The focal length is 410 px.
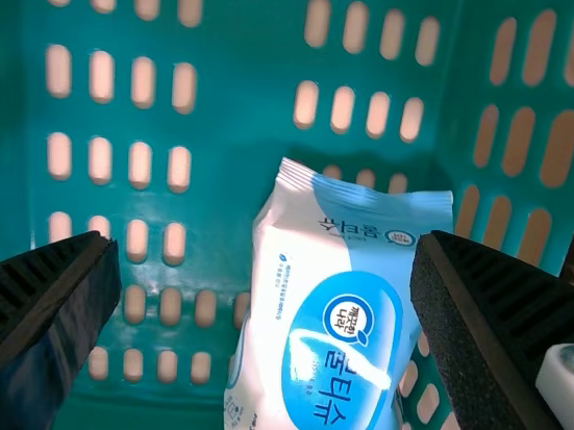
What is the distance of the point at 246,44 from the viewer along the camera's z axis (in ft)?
0.565

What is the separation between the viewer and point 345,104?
0.610ft

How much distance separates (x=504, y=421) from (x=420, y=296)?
4.8cm

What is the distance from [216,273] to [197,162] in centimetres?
5.6

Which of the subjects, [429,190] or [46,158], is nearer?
[46,158]

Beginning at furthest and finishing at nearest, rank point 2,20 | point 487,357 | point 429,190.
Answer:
point 429,190, point 2,20, point 487,357

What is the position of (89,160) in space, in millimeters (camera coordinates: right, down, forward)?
(-88, -24, 181)

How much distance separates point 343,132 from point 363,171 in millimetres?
21

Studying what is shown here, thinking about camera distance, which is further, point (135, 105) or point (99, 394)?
point (99, 394)

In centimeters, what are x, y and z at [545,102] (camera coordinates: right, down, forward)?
(9.1, -3.9, 13.9)

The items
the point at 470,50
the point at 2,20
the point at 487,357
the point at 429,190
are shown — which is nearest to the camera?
the point at 487,357

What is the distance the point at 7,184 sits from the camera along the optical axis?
0.170 metres

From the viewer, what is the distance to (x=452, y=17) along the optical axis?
181 millimetres

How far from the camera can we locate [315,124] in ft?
0.614

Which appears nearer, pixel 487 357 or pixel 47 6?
pixel 487 357

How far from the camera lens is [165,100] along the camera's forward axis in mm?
177

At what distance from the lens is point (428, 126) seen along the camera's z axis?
19.5 cm

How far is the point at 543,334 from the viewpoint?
2.87 inches

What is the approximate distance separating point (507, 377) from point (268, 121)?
14.3 cm

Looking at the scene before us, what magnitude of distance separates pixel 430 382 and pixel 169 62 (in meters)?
0.187

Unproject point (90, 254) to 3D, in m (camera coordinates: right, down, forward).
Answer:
(-0.050, 0.010, 0.104)

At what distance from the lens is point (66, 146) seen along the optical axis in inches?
7.01

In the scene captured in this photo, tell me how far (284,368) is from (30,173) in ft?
0.455
